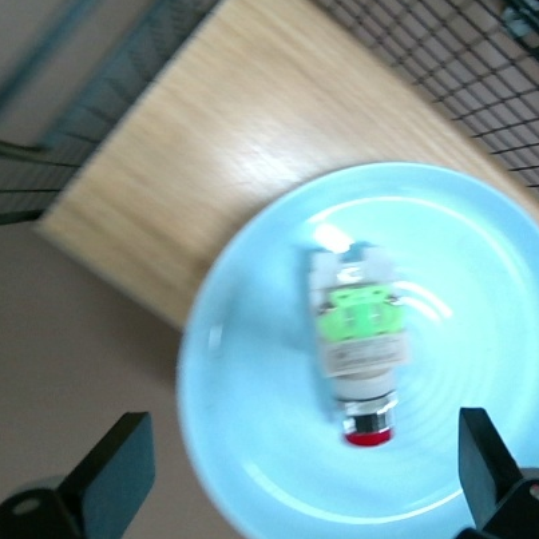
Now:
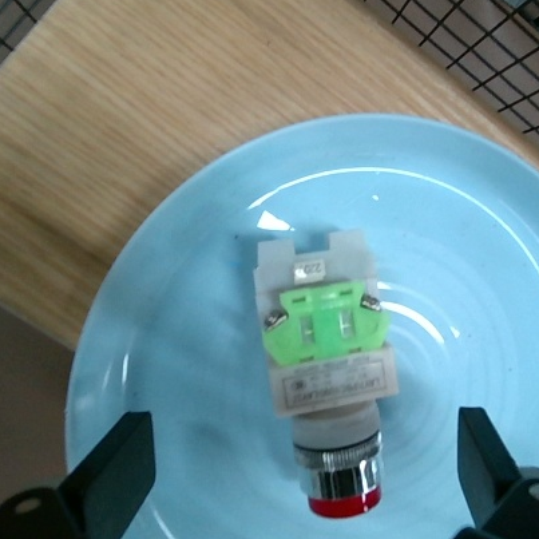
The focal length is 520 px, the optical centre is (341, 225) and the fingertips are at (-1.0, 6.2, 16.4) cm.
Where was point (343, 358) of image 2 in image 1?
[372, 338]
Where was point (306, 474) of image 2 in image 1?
[342, 416]
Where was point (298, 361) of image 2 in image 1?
[342, 339]
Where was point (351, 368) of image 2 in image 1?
[378, 345]
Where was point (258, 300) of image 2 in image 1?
[313, 294]
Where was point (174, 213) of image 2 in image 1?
[253, 233]
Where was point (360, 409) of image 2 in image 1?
[383, 373]
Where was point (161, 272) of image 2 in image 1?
[242, 273]
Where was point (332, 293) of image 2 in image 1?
[366, 293]
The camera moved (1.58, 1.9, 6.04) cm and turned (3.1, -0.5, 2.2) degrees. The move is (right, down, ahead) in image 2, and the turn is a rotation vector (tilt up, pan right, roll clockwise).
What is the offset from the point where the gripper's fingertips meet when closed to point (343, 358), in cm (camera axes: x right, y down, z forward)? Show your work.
In image 1: (372, 338)
Lens distortion: small
With the camera's turn undone = (372, 338) rotated by (-3.1, 0.5, -2.2) degrees = (382, 367)
Parallax in x = 382 - 343 = 39 px
Pixels from centre = 382 - 341 = 41 px
Depth = (focal length · move right - pixels from centre · move ahead) / parallax = (520 · 1.58 - 41 · 6.04) / 39 = (821.6 - 247.64) / 39 = 573.96 / 39 = 14.7 cm
Right of the camera = (x - centre x) · depth / focal length = (343 - 341) · 14.7 / 520 = 0.1 cm
Down from the camera = (y - centre y) · depth / focal length = (358 - 225) · 14.7 / 520 = 3.8 cm
From the fingertips = (right, down, depth) - fingertips = (0.1, 3.8, 14.7) - (-1.0, 6.2, 16.4) = (1.1, -2.4, -1.7) cm
Is that point where the fingertips would close? no
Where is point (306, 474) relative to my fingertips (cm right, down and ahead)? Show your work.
In image 1: (342, 416)
Lens distortion: small
With the camera's turn undone = (342, 416) rotated by (-3.1, 0.5, -2.2) degrees = (355, 448)
Parallax in x = 355 - 306 = 49 px
Pixels from centre = 355 - 341 = 14 px
Depth = (focal length · move right - pixels from centre · move ahead) / parallax = (520 · 1.58 - 14 · 6.04) / 49 = (821.6 - 84.56) / 49 = 737.04 / 49 = 15.0 cm
Right of the camera = (x - centre x) · depth / focal length = (306 - 341) · 15.0 / 520 = -1.0 cm
Down from the camera = (y - centre y) · depth / focal length = (474 - 225) · 15.0 / 520 = 7.2 cm
From the fingertips = (right, down, depth) - fingertips = (-1.0, 7.2, 15.0) - (-1.0, 6.2, 16.4) = (0.0, 1.0, -1.4) cm
Is that point where the fingertips would close? yes
